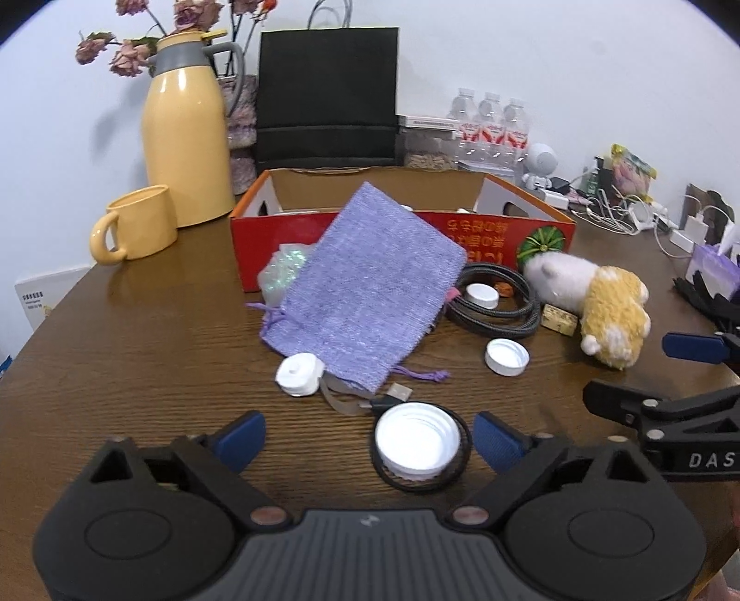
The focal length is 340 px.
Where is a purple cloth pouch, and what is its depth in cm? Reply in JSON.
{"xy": [366, 287], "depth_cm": 23.7}
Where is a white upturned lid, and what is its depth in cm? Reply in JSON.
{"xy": [419, 444], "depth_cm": 16.2}
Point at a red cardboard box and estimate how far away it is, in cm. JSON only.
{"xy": [509, 227], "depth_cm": 28.5}
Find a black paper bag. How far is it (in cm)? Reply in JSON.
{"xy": [326, 93], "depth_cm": 49.6}
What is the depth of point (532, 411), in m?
0.194
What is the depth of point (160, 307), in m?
0.277
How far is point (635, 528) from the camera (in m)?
0.044
